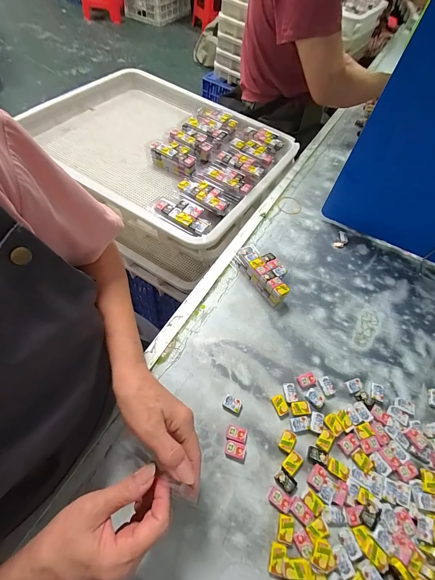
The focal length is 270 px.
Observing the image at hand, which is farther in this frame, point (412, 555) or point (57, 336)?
point (412, 555)

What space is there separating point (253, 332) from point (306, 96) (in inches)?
30.27

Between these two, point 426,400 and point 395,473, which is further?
point 426,400

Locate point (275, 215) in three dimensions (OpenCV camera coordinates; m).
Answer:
(0.135, -0.173, 0.623)

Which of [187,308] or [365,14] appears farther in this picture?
[365,14]

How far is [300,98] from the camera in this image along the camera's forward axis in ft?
2.68

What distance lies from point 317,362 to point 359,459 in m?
0.14

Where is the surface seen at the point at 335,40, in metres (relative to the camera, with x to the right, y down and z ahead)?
(0.274, -0.581, 0.626)

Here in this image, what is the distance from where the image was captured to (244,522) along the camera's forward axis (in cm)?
32.8

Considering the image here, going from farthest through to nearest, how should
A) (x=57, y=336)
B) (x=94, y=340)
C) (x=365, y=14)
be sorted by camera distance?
(x=365, y=14), (x=94, y=340), (x=57, y=336)

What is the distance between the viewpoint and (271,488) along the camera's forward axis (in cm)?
34.8

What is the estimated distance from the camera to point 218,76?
5.024 ft

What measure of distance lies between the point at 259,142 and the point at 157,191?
0.33 meters

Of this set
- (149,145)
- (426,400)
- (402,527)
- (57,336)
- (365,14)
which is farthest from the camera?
(365,14)

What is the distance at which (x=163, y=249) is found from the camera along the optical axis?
0.70m

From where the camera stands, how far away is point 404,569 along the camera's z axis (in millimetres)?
300

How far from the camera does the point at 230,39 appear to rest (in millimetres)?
1354

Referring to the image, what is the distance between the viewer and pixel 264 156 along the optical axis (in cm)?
69.2

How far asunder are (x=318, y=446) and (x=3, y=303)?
1.316 feet

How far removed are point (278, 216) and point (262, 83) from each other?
51.3 cm

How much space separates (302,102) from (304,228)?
1.619 ft

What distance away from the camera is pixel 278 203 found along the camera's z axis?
646 millimetres

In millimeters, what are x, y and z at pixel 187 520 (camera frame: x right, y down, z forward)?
(-36, 280, 327)
